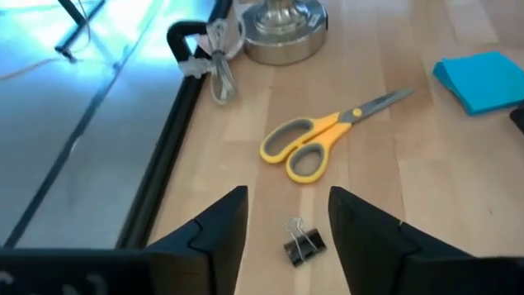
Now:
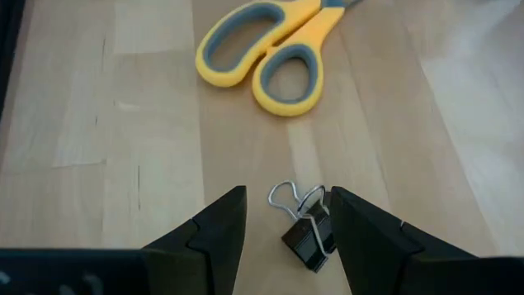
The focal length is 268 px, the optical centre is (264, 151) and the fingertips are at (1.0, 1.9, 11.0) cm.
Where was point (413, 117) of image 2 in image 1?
[381, 193]
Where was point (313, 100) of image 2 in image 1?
[317, 176]
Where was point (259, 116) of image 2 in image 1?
[287, 181]
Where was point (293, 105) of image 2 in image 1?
[305, 177]
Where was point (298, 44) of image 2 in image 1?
[316, 143]
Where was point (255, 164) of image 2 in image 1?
[278, 210]
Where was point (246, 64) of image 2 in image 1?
[285, 152]
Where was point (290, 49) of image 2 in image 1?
[311, 145]
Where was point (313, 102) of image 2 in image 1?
[317, 176]
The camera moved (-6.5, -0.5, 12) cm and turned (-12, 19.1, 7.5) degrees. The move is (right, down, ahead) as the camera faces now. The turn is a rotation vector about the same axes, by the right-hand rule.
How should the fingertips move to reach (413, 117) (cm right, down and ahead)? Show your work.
Match in image 1: (381, 193)
Lens distortion: small
Corrected for the turn = (381, 193) rotated by (12, -19.1, -7.5) degrees = (285, 126)
Disparity in x = 285 − 413 = -128 px
Pixels from centre = 285 − 264 = 21 px
Depth = (focal length × move right − pixels from centre × move ahead) / disparity = (268 × (-6.5) − 21 × 12) / (-128) = (-1742 − 252) / (-128) = -1994 / (-128) = 15.6 cm
Right of the camera = (x − centre x) × depth / focal length = (413 − 264) × 15.6 / 268 = 8.7 cm
Down from the camera = (y − centre y) × depth / focal length = (117 − 151) × 15.6 / 268 = -2.0 cm
Offset = (right, down, depth) − fingertips = (8.7, -2.0, 15.6) − (1.0, 1.9, 11.0) = (7.7, -3.9, 4.6) cm
Between the fingers? no
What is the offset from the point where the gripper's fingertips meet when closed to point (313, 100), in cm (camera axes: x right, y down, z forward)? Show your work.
Match in image 1: (317, 176)
Lens distortion: small
Corrected for the turn = (317, 176) rotated by (12, -19.1, -7.5) degrees = (226, 118)
Disparity in x = 226 − 313 = -87 px
Pixels from centre = 226 − 264 = -38 px
Depth = (focal length × move right − pixels from centre × move ahead) / disparity = (268 × (-6.5) − (-38) × 12) / (-87) = (-1742 − (-456)) / (-87) = -1286 / (-87) = 14.8 cm
Right of the camera = (x − centre x) × depth / focal length = (313 − 264) × 14.8 / 268 = 2.7 cm
Down from the camera = (y − centre y) × depth / focal length = (100 − 151) × 14.8 / 268 = -2.8 cm
Offset = (right, down, depth) − fingertips = (2.7, -2.8, 14.8) − (1.0, 1.9, 11.0) = (1.7, -4.7, 3.8) cm
Between the fingers? no
